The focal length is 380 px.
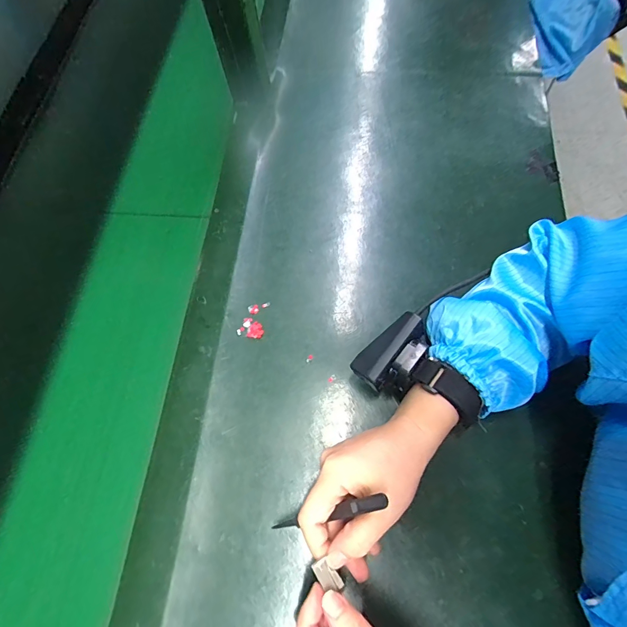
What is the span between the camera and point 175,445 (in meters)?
0.337

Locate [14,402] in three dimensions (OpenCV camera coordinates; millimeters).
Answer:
(-352, 104, 445)

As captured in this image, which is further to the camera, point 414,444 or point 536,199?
point 536,199

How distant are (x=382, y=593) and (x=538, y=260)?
291 millimetres

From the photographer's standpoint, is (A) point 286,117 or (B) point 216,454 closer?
(B) point 216,454

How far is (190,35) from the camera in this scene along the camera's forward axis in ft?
1.900

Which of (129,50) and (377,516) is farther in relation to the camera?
(129,50)

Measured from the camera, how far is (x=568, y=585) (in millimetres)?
288

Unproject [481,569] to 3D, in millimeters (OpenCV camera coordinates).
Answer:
(131, 200, 295)

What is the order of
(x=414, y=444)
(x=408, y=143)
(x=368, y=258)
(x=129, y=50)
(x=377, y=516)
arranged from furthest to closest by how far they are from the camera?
(x=129, y=50) > (x=408, y=143) > (x=368, y=258) > (x=414, y=444) > (x=377, y=516)

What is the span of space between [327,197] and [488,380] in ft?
0.868

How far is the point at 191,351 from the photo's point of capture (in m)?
0.369

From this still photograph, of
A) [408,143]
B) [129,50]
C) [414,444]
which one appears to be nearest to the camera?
[414,444]

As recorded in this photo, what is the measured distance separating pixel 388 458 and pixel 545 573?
162 mm

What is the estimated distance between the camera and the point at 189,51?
56.9 centimetres

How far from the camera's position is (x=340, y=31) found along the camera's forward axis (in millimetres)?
551

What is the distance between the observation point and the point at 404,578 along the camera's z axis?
0.299m

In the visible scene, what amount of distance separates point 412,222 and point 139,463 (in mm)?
368

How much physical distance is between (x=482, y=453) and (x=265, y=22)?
2.123 feet

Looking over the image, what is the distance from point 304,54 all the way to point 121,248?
37.4 cm

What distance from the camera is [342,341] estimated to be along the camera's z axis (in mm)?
370

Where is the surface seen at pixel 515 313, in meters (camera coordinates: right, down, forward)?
(0.159, 0.000, 0.298)

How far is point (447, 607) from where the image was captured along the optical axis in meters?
0.288
